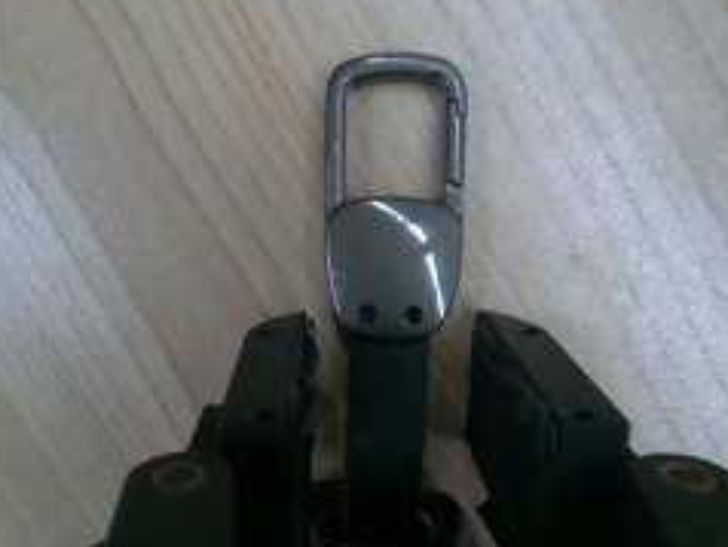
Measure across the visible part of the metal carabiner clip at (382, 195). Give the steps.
Actual size ~ 2.1 cm
Endpoints: (325, 194), (462, 198)
Apparent size = sqrt((462 - 325)**2 + (198 - 194)**2) = 137 px
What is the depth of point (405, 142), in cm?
10.6
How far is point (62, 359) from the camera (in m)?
0.115
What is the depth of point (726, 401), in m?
0.107
